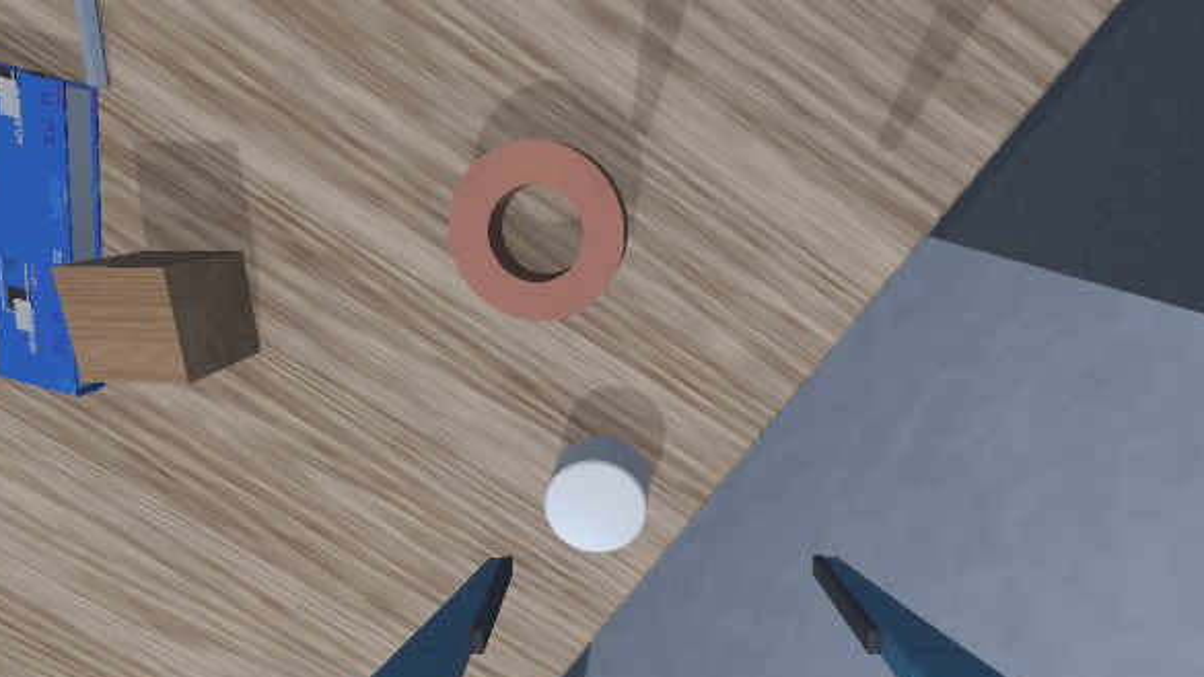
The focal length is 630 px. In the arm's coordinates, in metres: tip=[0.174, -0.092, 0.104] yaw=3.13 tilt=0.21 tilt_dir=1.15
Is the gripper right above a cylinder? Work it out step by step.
Cylinder: pixel (597, 494)
Going straight down, the gripper lands at: (665, 409)
Gap right in the picture ≈ -0.024 m
Gap up in the picture ≈ -0.025 m
Picture right, in the arm's axes = (cos(yaw), sin(yaw)) = (cos(3.13), sin(3.13)) = (-1.000, 0.012)
Picture up, in the arm's axes = (-sin(yaw), cos(yaw)) = (-0.012, -1.000)
Move = gap right × picture right + gap up × picture up = -0.024 × (-1.000, 0.012) + (-0.025) × (-0.012, -1.000) = (0.024, 0.025) m
Target = tip + move = (0.174, -0.092) + (0.024, 0.025) = (0.198, -0.067) m
Length of the move = √(0.024² + 0.025²) = 0.035 m
Lined up (within 0.02 m)? 0.035 ≥ 0.02, so no
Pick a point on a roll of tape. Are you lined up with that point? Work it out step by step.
Roll of tape: pixel (492, 252)
Going straight down, the gripper lands at: (665, 409)
Gap right in the picture ≈ -0.058 m
Gap up in the picture ≈ 0.062 m
Picture right, in the arm's axes = (cos(yaw), sin(yaw)) = (cos(3.13), sin(3.13)) = (-1.000, 0.012)
Picture up, in the arm's axes = (-sin(yaw), cos(yaw)) = (-0.012, -1.000)
Move = gap right × picture right + gap up × picture up = -0.058 × (-1.000, 0.012) + 0.062 × (-0.012, -1.000) = (0.057, -0.063) m
Target = tip + move = (0.174, -0.092) + (0.057, -0.063) = (0.231, -0.155) m
Length of the move = √(0.057² + (-0.063)²) = 0.085 m
Lined up (within 0.02 m)? 0.085 ≥ 0.02, so no
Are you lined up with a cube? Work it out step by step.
Cube: pixel (157, 315)
Going straight down, the gripper lands at: (665, 409)
Gap right in the picture ≈ -0.167 m
Gap up in the picture ≈ 0.045 m
Picture right, in the arm's axes = (cos(yaw), sin(yaw)) = (cos(3.13), sin(3.13)) = (-1.000, 0.012)
Picture up, in the arm's axes = (-sin(yaw), cos(yaw)) = (-0.012, -1.000)
Move = gap right × picture right + gap up × picture up = -0.167 × (-1.000, 0.012) + 0.045 × (-0.012, -1.000) = (0.166, -0.047) m
Target = tip + move = (0.174, -0.092) + (0.166, -0.047) = (0.340, -0.139) m
Length of the move = √(0.166² + (-0.047)²) = 0.173 m
Lined up (within 0.02 m)? 0.173 ≥ 0.02, so no
